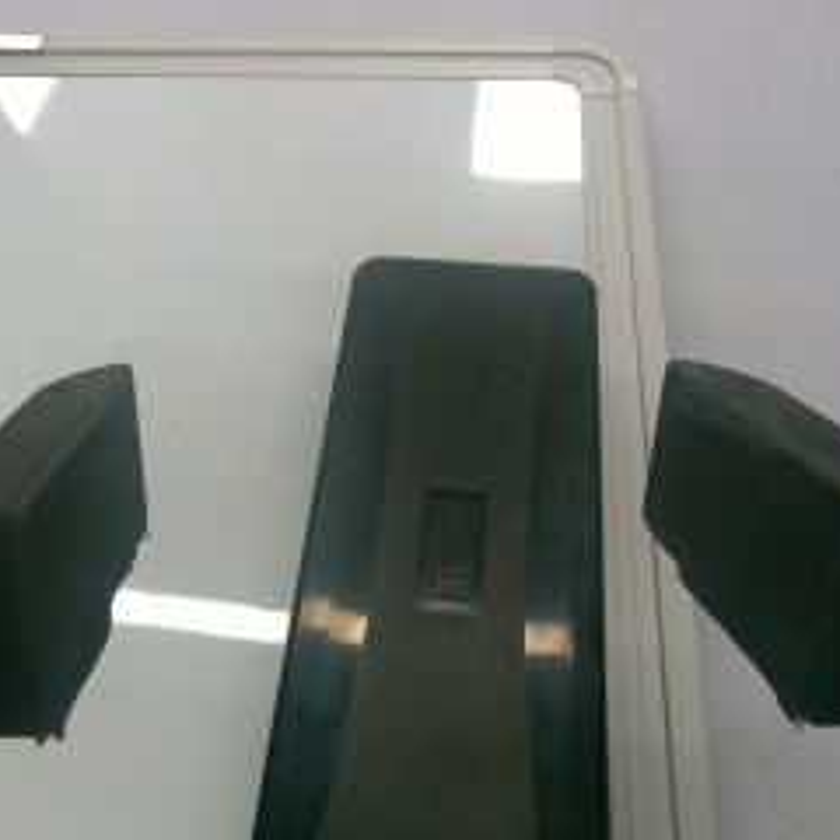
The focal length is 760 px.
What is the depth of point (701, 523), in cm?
9.0
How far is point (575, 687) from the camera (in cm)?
12.1
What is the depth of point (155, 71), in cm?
25.1
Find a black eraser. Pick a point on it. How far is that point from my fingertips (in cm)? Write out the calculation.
Where the fingertips would meet: pixel (402, 464), depth ~ 11.2 cm
Black eraser: pixel (460, 561), depth ~ 13.2 cm
Ahead = object depth - fingertip depth = 13.2 - 11.2 = 2.0 cm
Right of the fingertips ~ 1.2 cm
Down from the fingertips ~ 1.8 cm
Total distance = sqrt(ahead**2 + right**2 + down**2) = sqrt(2.0**2 + 1.2**2 + 1.8**2) = 2.9 cm
